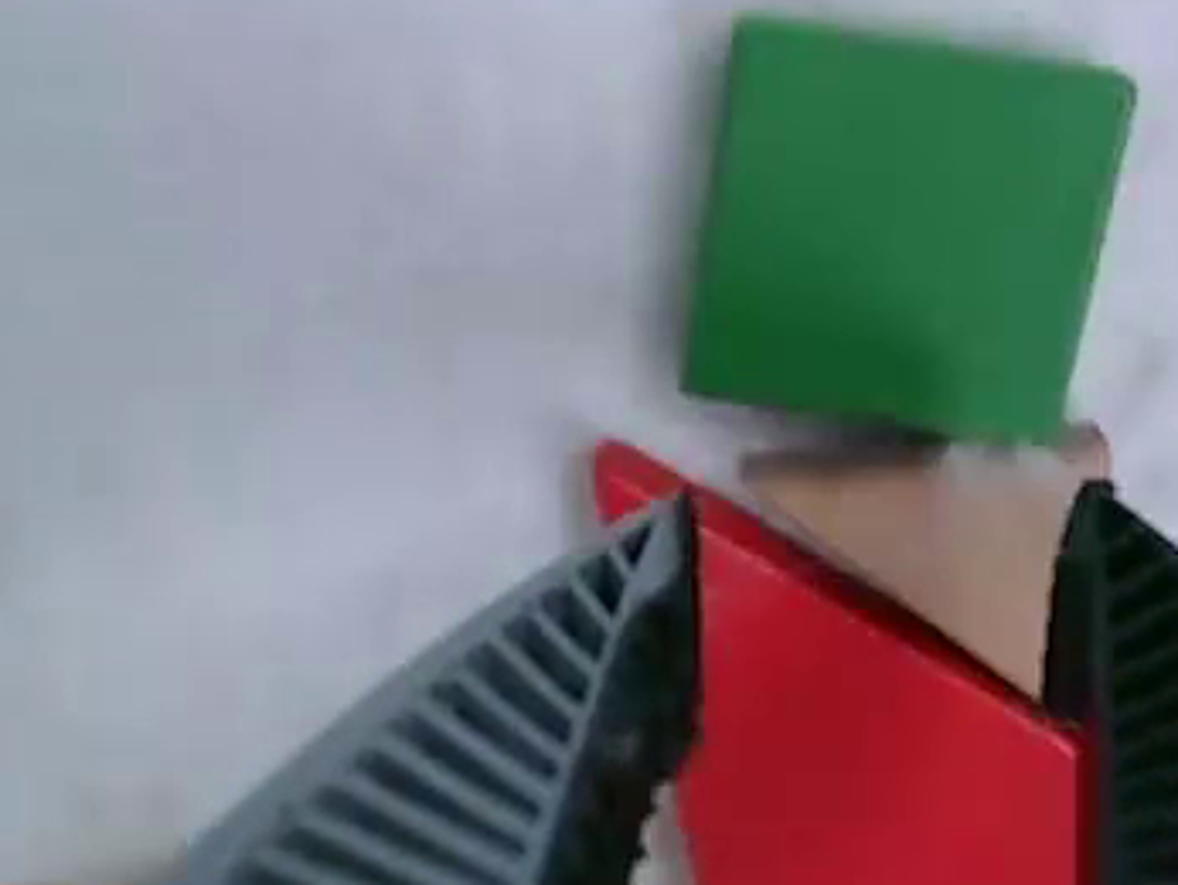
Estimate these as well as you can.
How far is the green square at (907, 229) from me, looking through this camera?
13.4cm
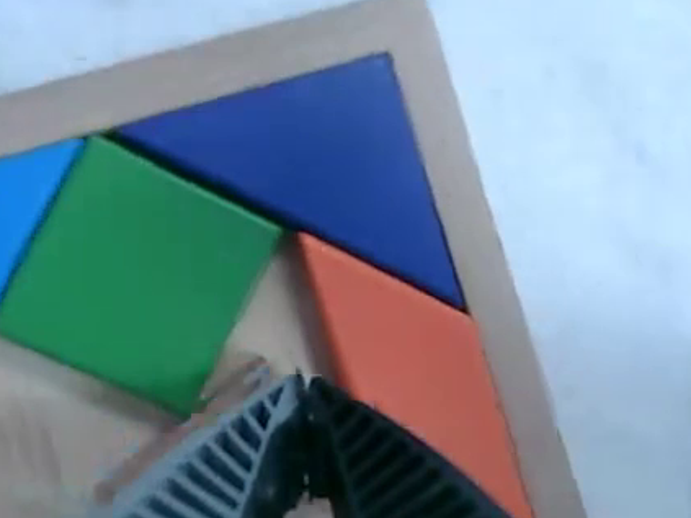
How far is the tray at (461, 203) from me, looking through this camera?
13.5cm
